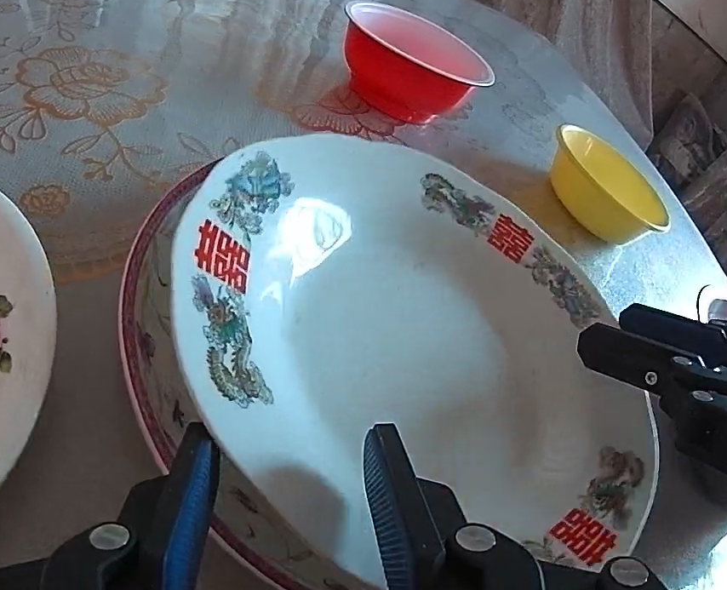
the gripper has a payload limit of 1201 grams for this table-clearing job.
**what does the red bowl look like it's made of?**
it looks like it's made of thin plastic.

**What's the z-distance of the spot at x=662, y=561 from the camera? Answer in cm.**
20.3

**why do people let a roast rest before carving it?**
resting helps the meat hold onto its juices when it's cut.

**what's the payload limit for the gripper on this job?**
1201 grams

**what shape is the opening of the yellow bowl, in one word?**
round

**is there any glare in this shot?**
yes, there's a bright reflection on the big white plate and shiny patches on the table.

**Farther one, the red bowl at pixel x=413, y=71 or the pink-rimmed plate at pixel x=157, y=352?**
red bowl

